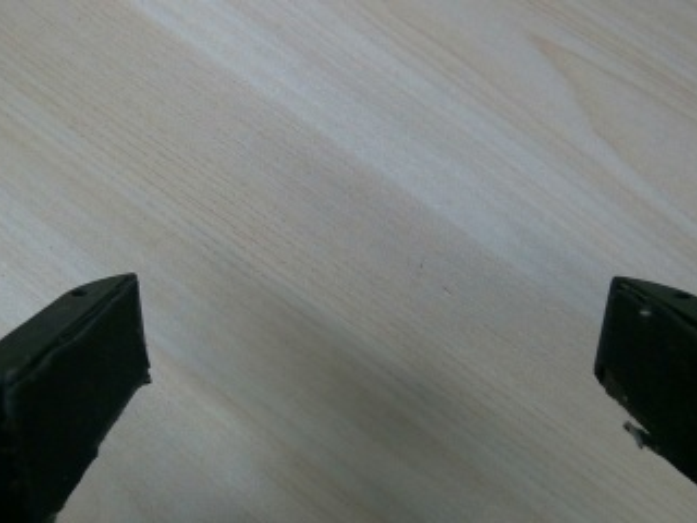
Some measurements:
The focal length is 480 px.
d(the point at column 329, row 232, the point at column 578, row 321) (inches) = 3
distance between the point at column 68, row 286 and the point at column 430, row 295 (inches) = 4
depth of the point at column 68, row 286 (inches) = 5
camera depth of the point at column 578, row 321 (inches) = 6
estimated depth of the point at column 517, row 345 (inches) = 6
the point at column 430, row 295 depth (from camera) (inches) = 6
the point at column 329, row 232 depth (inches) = 6
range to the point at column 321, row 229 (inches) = 6
